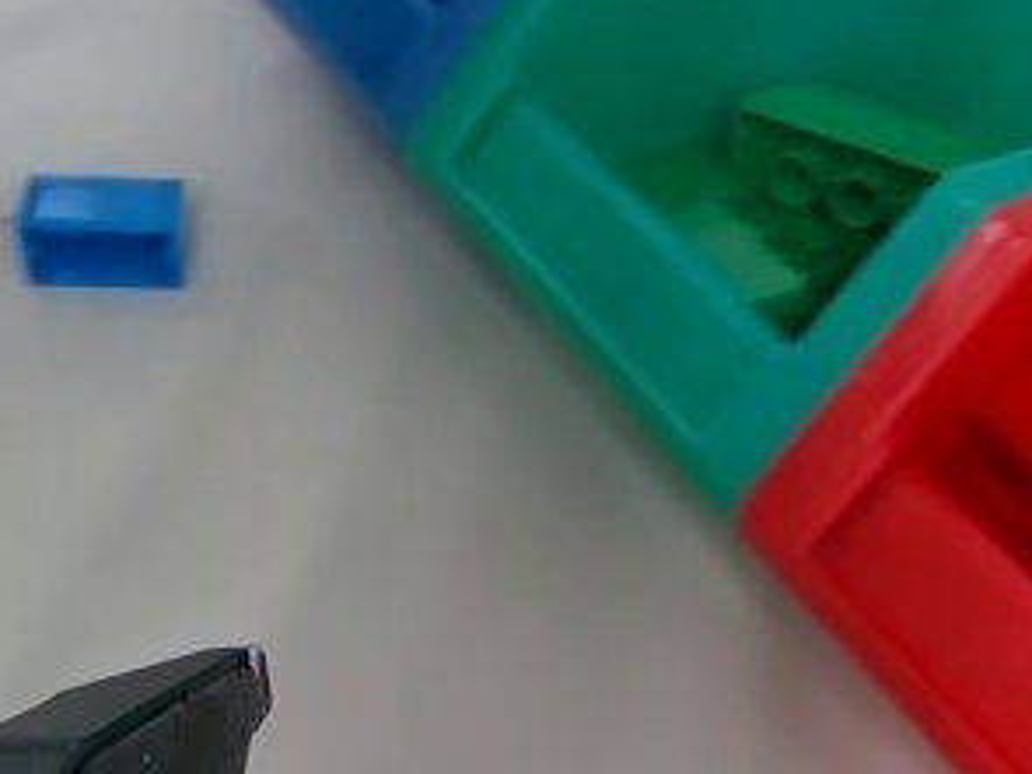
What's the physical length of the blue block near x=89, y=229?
About 0.032 meters, I think.
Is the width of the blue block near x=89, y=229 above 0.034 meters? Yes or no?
No.
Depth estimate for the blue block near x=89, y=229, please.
Roughly 0.276 meters from the viewpoint.
